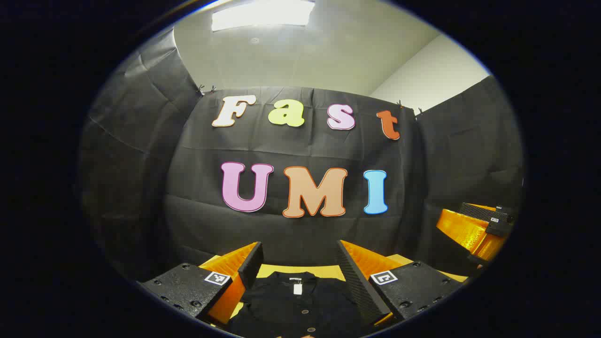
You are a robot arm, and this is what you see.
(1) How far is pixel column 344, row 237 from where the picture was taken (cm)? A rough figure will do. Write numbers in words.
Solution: sixty-nine centimetres
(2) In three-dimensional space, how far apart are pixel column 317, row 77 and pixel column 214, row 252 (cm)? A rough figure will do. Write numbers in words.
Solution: two hundred fifty-five centimetres
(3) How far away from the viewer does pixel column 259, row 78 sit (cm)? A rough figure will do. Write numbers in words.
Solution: one hundred eighty-six centimetres
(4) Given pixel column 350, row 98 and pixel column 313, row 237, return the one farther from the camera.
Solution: pixel column 350, row 98
